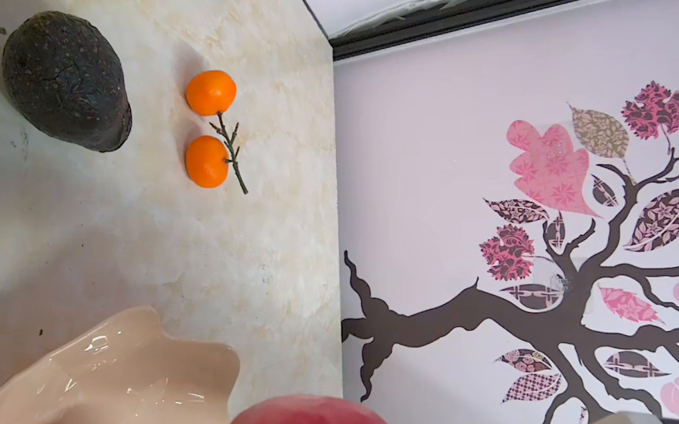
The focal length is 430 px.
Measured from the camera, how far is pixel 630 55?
2.344 ft

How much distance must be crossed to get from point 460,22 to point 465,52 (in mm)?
48

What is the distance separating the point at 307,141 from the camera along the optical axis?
0.651 meters

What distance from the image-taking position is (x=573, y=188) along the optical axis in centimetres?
70.7

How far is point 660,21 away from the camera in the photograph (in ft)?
2.324

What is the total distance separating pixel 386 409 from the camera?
0.742 meters

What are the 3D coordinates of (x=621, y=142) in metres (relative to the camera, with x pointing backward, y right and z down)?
(-0.697, 0.424, -0.096)

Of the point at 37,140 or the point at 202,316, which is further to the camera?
the point at 202,316

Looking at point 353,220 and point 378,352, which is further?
point 353,220

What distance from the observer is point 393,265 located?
30.59 inches

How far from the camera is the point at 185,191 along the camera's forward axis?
1.195 ft

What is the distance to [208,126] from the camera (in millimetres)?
405

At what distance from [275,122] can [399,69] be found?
375 millimetres

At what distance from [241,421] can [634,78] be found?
2.663 ft

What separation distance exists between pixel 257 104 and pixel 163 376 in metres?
0.330

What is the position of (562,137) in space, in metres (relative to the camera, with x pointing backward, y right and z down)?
(-0.725, 0.352, -0.108)

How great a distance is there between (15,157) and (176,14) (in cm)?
20.6

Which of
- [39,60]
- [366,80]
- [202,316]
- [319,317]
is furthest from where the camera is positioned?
[366,80]

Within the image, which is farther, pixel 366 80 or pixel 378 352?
pixel 366 80

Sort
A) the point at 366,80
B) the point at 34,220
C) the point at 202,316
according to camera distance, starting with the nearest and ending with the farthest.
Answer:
the point at 34,220 → the point at 202,316 → the point at 366,80

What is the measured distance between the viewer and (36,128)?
0.231 meters

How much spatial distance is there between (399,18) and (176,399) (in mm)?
750

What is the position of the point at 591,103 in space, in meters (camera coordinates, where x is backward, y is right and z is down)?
(-0.721, 0.391, -0.157)
